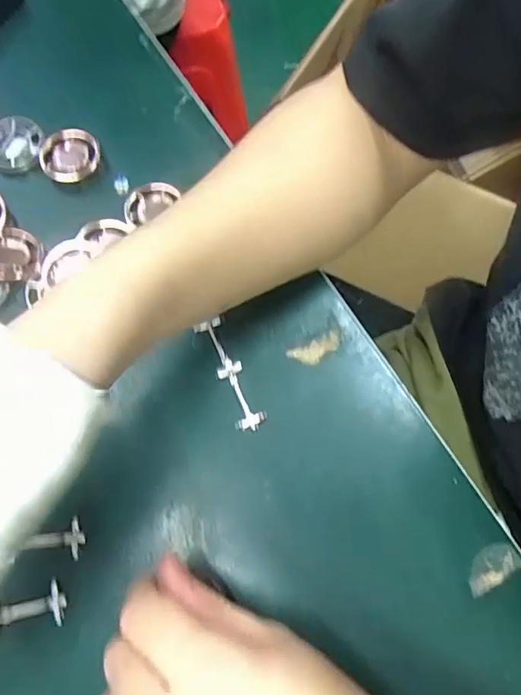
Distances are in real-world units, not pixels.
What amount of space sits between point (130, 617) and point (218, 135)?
30.2 centimetres

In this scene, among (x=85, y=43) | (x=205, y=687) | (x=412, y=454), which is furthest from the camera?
(x=85, y=43)

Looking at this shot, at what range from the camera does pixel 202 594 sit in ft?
0.670

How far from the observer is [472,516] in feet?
0.890

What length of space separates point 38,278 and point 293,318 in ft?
0.511

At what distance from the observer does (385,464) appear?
279 mm

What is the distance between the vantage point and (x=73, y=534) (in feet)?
0.856

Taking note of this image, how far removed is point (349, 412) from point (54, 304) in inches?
6.69

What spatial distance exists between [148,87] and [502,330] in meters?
0.300

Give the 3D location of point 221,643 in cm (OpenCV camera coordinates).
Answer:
(-1.4, 10.4, 17.8)

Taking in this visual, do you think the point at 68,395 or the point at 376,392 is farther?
the point at 376,392

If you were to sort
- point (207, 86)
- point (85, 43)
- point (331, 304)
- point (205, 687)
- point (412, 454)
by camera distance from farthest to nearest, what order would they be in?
1. point (207, 86)
2. point (85, 43)
3. point (331, 304)
4. point (412, 454)
5. point (205, 687)

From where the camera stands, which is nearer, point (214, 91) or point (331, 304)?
point (331, 304)

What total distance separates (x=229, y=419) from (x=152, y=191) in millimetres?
156

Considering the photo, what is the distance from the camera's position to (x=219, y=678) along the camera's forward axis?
168 millimetres

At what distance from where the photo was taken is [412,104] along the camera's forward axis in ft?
0.869

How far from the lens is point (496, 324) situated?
33.6 centimetres

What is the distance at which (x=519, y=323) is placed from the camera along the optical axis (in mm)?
314

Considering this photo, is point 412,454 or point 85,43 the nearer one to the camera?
point 412,454

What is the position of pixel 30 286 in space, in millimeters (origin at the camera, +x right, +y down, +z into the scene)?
(-138, -36, 308)

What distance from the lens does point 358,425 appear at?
0.940ft

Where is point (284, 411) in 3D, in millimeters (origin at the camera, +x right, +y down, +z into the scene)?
(13, 36, 288)

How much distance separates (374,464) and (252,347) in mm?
95
